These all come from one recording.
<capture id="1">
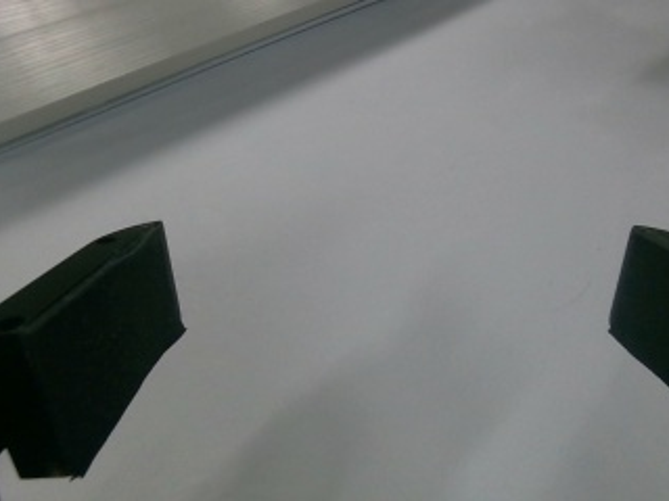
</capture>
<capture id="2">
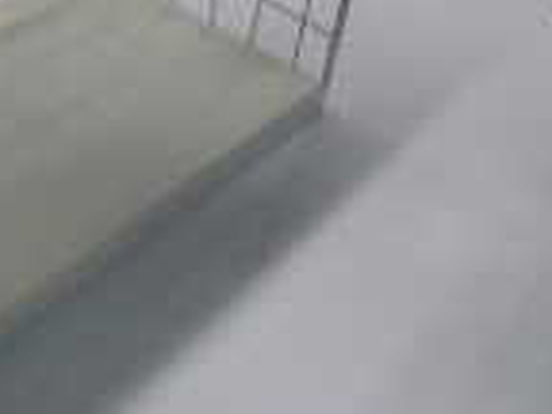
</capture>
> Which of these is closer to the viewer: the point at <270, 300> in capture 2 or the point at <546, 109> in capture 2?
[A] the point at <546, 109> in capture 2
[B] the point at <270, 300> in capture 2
B
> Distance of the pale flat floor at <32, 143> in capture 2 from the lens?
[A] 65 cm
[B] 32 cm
B
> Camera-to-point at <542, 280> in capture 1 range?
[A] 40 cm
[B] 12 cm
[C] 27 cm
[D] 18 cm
D
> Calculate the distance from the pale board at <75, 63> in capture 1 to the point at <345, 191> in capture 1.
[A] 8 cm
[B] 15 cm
B
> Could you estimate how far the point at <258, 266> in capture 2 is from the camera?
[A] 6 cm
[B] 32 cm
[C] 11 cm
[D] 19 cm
B
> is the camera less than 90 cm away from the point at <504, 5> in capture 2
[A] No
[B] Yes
B
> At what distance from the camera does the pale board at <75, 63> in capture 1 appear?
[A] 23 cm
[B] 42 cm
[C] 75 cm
A
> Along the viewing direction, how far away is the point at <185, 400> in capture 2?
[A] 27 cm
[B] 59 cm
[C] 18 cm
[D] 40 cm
A
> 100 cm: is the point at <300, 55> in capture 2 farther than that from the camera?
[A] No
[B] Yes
A
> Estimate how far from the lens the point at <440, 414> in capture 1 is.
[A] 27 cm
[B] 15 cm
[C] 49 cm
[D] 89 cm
B
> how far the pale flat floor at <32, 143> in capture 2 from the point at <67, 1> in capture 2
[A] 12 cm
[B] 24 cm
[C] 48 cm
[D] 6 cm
A
